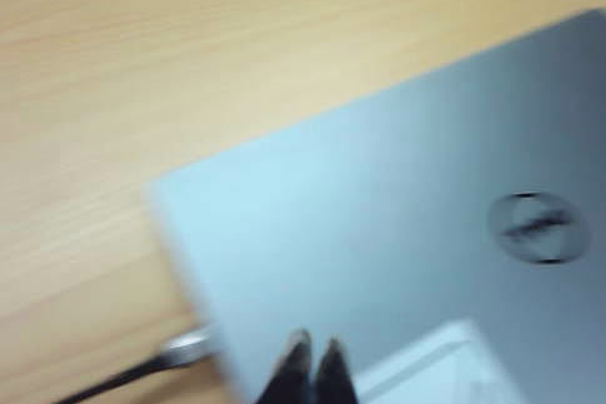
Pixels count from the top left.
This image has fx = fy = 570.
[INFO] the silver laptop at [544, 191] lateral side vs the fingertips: right
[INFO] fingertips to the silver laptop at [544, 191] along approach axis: 7.1 inches
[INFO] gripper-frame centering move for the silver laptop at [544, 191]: right: 3.9 inches; down: 3.6 inches
